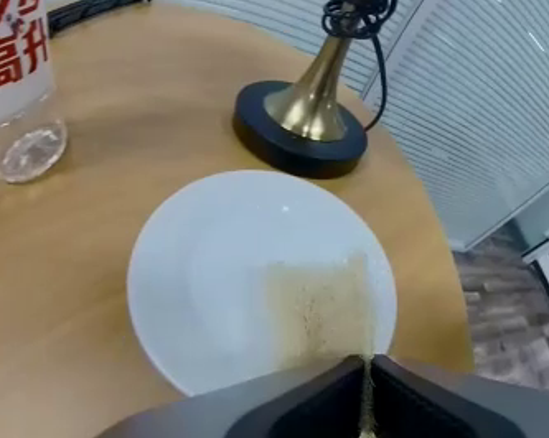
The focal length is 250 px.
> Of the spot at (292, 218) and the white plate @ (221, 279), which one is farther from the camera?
The spot at (292, 218)
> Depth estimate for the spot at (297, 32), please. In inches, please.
21.5 in
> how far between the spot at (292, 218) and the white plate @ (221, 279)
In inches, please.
2.5 in
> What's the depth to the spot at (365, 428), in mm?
85 mm
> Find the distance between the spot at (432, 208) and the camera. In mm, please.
234 mm
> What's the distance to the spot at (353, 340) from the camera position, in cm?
11.2 cm
